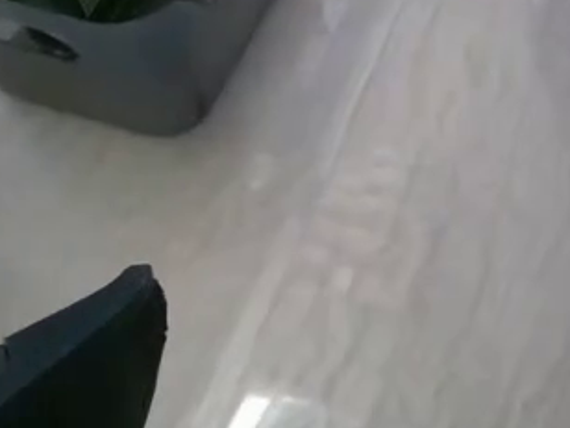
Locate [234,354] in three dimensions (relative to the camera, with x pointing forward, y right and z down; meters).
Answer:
(0.239, -0.020, 0.055)

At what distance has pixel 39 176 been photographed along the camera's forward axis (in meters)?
0.288

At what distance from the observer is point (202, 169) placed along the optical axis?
0.283 meters

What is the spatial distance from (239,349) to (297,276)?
0.038 meters

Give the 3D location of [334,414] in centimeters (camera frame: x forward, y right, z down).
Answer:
(22.5, 1.9, 7.4)

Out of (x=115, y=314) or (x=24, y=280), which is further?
(x=24, y=280)

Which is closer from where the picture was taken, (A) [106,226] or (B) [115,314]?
(B) [115,314]

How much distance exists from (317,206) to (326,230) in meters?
0.013

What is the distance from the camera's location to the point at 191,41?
9.50 inches

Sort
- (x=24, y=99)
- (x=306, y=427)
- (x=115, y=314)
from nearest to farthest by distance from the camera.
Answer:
(x=115, y=314) → (x=306, y=427) → (x=24, y=99)

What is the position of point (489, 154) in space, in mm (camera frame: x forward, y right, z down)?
(275, 96, -28)

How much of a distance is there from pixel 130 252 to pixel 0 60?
0.346ft

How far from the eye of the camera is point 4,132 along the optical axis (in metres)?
0.302

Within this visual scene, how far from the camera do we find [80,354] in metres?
0.077

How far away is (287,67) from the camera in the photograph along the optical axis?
0.311 m

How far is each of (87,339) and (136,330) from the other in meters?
0.014

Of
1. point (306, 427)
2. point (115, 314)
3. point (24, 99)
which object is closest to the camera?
point (115, 314)

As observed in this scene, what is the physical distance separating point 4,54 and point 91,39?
0.067 m

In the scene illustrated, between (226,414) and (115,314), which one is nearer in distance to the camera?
(115,314)

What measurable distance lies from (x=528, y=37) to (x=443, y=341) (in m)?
0.176

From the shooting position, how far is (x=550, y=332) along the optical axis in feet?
0.763

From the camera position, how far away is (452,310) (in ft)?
0.789

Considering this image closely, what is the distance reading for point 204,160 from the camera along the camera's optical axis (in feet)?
0.937
